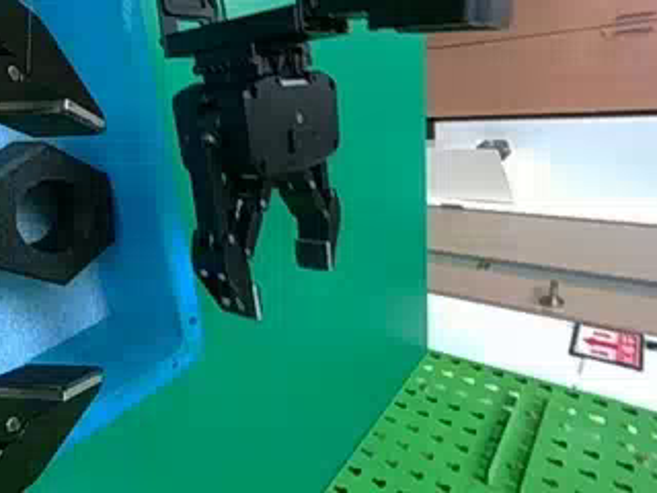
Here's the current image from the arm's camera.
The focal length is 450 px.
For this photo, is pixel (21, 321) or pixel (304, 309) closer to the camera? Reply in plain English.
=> When pixel (21, 321) and pixel (304, 309) are compared by distance to the camera, the closer is pixel (21, 321).
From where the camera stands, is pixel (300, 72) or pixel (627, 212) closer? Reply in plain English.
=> Between pixel (627, 212) and pixel (300, 72), the nearer to the camera turns out to be pixel (300, 72).
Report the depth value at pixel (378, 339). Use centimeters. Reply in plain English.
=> From the viewpoint of this photo, pixel (378, 339) is 90.0 cm away.
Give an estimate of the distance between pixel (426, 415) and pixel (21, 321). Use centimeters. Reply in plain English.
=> Taking depth into account, pixel (426, 415) and pixel (21, 321) are 81.0 cm apart.
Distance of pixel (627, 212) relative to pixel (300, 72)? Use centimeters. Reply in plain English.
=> distance from pixel (300, 72) to pixel (627, 212) is roughly 242.1 cm
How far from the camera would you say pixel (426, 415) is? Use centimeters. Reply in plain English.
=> The depth at pixel (426, 415) is 93.7 cm.
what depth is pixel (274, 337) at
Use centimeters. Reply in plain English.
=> From the lens, pixel (274, 337) is about 61.8 cm away.
